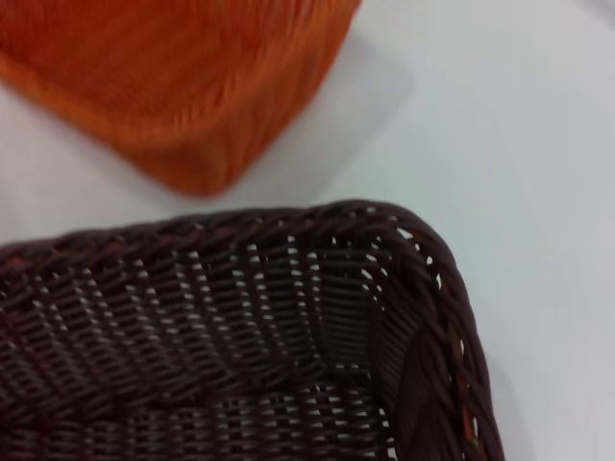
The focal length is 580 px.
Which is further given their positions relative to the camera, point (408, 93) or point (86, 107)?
point (408, 93)

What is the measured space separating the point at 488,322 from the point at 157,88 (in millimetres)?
274

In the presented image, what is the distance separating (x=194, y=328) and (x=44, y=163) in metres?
0.196

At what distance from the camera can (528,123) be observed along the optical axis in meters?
0.407

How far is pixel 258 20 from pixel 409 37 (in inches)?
4.61

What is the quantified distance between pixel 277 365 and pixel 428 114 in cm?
21.3

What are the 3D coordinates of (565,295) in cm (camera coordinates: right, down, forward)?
(14.4, 3.6, 33.6)

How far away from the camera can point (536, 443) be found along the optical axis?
0.290 metres

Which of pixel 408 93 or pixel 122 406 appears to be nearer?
pixel 122 406

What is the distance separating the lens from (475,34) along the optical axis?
45.3 centimetres

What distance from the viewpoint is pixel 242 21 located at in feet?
1.425

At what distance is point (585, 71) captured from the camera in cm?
43.3

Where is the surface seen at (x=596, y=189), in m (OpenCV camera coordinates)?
(0.180, -0.027, 0.376)

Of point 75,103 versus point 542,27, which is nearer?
point 75,103

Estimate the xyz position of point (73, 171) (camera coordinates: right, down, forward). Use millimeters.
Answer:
(-161, -41, 393)

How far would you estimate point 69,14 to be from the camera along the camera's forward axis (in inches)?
17.76

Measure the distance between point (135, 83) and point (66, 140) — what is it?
0.205 feet

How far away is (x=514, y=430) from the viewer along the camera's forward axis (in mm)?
294

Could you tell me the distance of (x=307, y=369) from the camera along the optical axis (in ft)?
1.000

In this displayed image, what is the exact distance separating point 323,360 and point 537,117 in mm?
236

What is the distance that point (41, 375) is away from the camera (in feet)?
0.930
